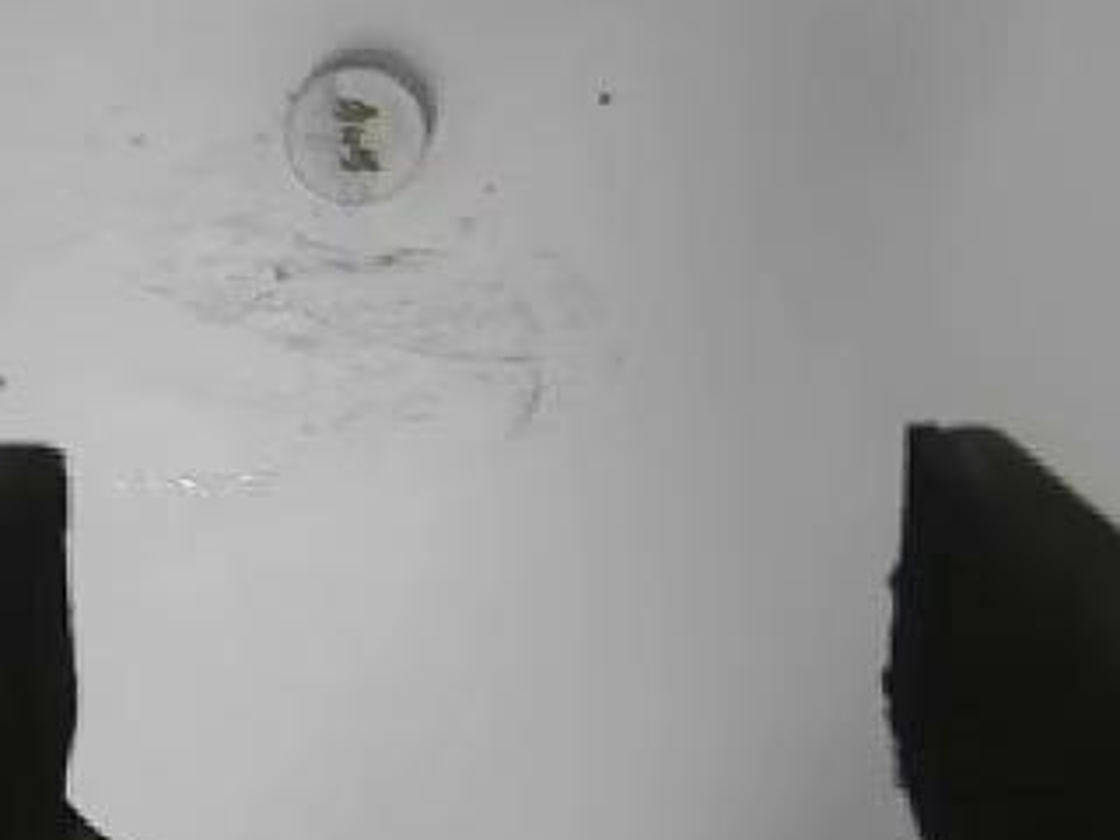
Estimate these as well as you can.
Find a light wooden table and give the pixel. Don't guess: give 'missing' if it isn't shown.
missing

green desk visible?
No

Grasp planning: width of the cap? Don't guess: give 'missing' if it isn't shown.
31 millimetres

